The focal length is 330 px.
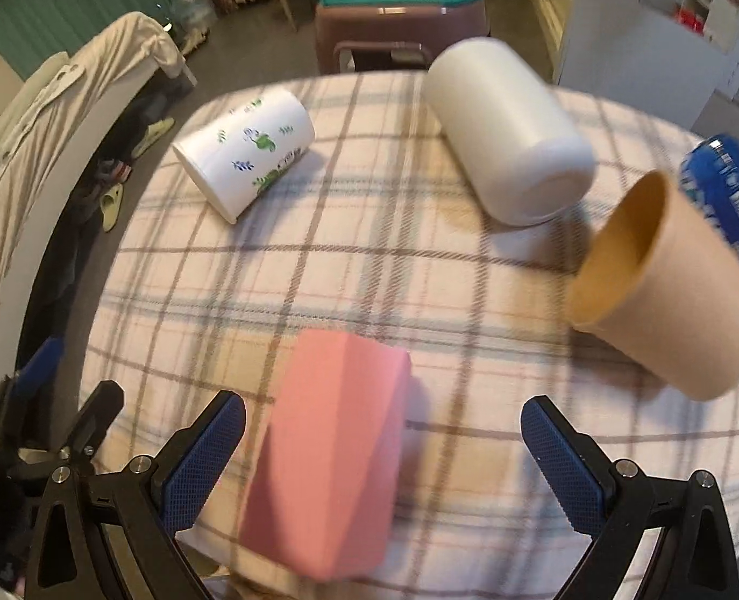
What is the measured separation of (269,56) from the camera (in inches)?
48.29

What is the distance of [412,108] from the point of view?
222mm

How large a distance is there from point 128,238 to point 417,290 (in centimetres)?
26.3

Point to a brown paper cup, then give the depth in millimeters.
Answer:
[665, 288], 82 millimeters

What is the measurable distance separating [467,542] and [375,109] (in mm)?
291

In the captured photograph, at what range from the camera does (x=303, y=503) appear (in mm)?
99

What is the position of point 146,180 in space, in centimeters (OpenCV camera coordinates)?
(-92.2, -48.4, 107.3)

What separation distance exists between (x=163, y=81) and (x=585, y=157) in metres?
1.926

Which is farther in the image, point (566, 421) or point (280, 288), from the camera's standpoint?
point (280, 288)

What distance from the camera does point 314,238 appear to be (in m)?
0.200

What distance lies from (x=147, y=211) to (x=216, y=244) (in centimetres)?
11.1

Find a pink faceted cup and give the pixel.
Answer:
(332, 449)

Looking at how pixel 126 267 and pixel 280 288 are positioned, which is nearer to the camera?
pixel 280 288

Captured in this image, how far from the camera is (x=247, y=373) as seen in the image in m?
0.180

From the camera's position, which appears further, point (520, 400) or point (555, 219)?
point (555, 219)

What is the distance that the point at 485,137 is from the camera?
5.52 inches

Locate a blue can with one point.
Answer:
(735, 202)

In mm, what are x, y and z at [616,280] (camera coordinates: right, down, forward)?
(135, -11, 145)

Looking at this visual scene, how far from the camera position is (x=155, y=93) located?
1256 millimetres

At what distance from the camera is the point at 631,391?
13.4 centimetres

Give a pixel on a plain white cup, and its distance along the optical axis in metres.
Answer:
(509, 132), 0.130 metres
